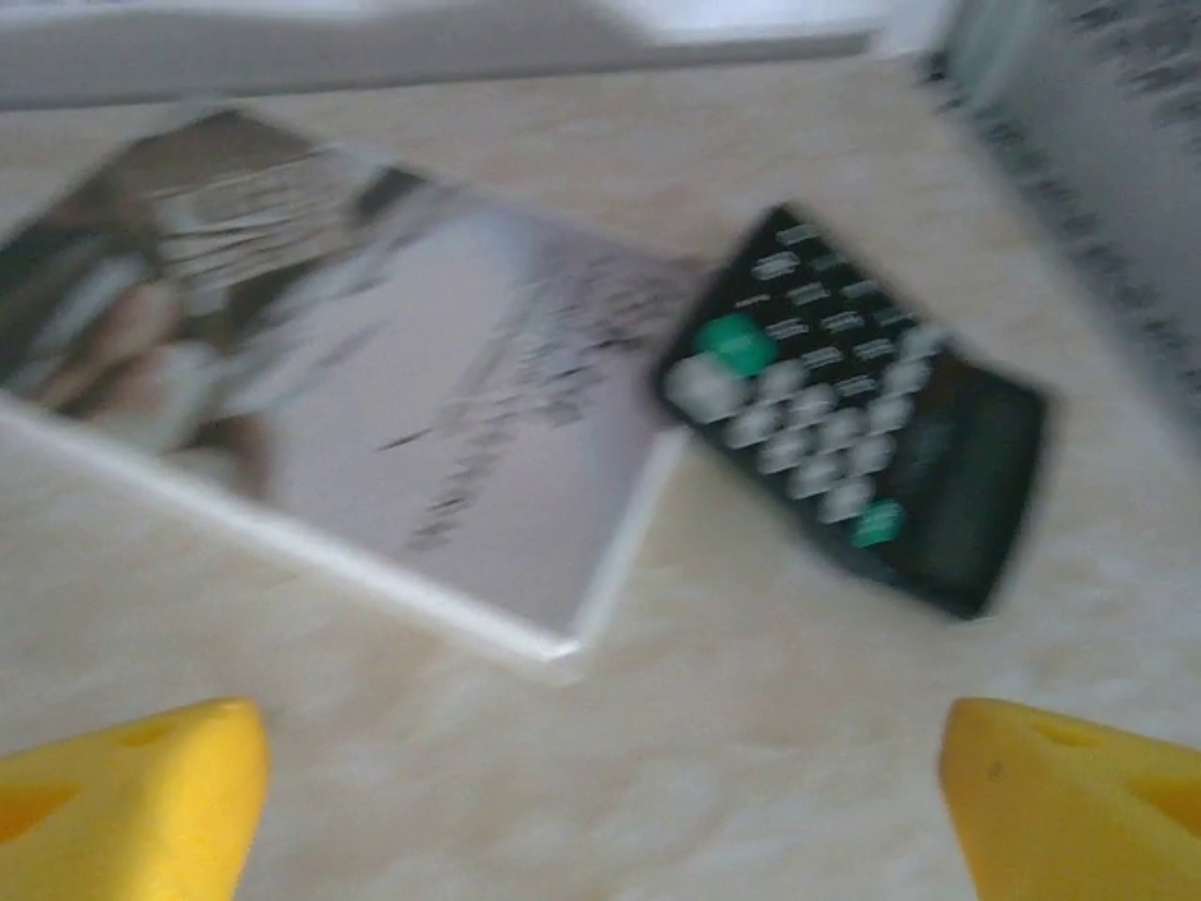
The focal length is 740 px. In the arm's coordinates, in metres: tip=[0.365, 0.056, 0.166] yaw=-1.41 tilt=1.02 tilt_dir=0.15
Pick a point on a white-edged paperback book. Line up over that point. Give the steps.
White-edged paperback book: at (376, 374)
Where the gripper would land: (589, 848)
Gap right in the image ≈ -0.078 m
Gap up in the image ≈ 0.148 m
Image right, in the arm's axes = (cos(yaw), sin(yaw)) = (cos(-1.41), sin(-1.41)) = (0.160, -0.987)
Image up, in the arm's axes = (-sin(yaw), cos(yaw)) = (0.987, 0.160)
Move = gap right * image right + gap up * image up = -0.078 * (0.160, -0.987) + 0.148 * (0.987, 0.160) = (0.134, 0.101) m
Target = tip + move = (0.365, 0.056) + (0.134, 0.101) = (0.499, 0.157) m
Distance to move = sqrt(0.134^2 + 0.101^2) = 0.168 m
Lined up already (within 0.02 m)? 0.168 >= 0.02, so no
